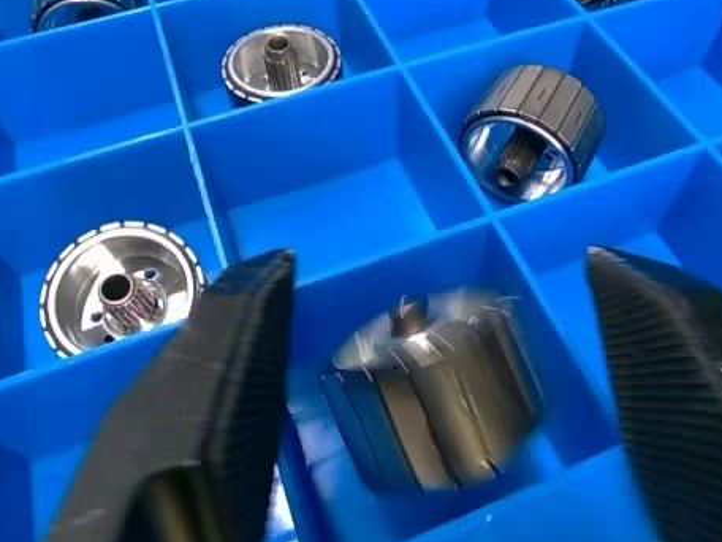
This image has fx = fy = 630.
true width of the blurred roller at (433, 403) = 3.6 cm
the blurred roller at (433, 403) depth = 10.0 cm
